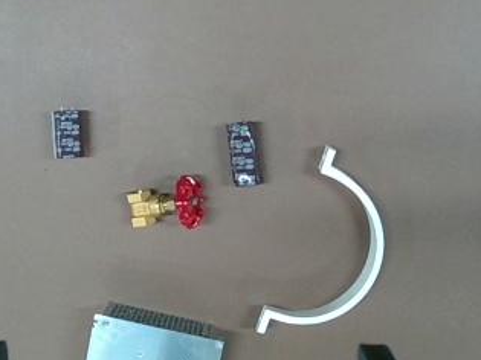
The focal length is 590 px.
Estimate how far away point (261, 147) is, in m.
0.591
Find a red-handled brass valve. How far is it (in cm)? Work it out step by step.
Position in the image: (148, 203)
Endpoints: (129, 202), (203, 202)
Apparent size = 203 - 129 = 74 px
Actual size ~ 7.3 cm
Distance from the camera = focal length * actual size / apparent size = 590 * 7.3 / 74 = 58.2 cm
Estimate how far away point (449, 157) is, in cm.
58.9
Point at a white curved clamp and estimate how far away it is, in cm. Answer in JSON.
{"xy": [348, 299], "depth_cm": 58.4}
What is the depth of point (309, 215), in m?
0.598
